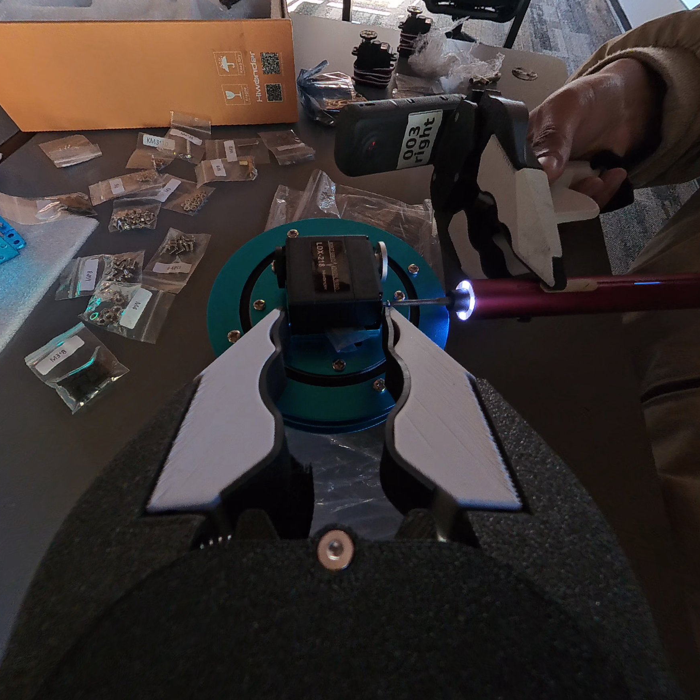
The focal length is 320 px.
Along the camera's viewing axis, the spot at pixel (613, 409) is 232 mm out.
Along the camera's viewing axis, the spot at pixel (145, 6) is 325 mm out.
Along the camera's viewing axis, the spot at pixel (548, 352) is 249 mm out.
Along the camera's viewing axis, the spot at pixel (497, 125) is 186 mm out.
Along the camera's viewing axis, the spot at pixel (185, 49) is 280 mm out.
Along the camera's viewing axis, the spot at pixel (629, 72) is 214 mm out.
